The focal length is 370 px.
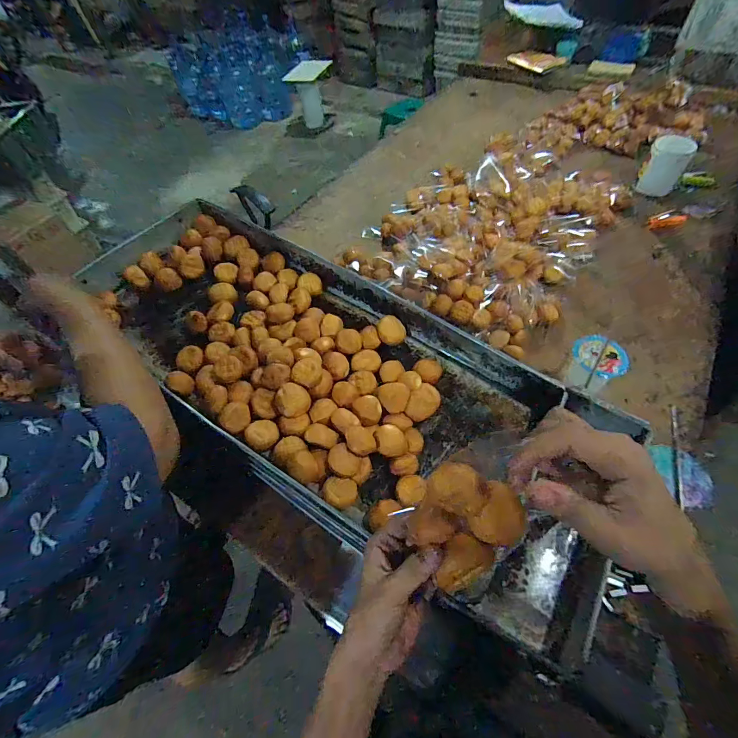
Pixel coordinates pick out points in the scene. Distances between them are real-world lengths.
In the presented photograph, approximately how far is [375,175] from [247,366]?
98.5cm

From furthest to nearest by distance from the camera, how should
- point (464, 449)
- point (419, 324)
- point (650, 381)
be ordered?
1. point (650, 381)
2. point (419, 324)
3. point (464, 449)

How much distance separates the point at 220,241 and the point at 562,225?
35.66 inches

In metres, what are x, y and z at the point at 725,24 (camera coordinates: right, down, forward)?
(1.218, -1.181, 1.273)

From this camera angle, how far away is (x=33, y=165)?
168.8 centimetres

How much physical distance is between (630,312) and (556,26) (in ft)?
5.43

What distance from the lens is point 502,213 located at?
1046 mm

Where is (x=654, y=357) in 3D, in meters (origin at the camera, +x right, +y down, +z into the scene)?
(0.609, -0.026, 0.795)

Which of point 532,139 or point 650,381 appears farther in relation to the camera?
point 532,139

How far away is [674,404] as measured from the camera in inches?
30.10

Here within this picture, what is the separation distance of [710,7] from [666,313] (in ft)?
4.32

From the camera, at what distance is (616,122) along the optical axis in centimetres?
129.9

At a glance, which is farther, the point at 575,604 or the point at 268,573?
the point at 268,573

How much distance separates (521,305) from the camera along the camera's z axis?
0.85 m

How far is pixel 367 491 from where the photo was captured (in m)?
0.56

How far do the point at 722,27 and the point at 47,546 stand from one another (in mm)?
2236

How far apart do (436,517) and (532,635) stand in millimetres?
294

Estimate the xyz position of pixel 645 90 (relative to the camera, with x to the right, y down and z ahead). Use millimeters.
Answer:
(1174, -1185, 1580)

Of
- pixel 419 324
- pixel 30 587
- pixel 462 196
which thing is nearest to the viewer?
pixel 30 587

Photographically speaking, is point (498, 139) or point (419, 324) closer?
point (419, 324)

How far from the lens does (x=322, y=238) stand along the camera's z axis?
44.99 inches

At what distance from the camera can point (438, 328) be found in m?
0.67

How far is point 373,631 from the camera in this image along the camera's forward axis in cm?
31.5
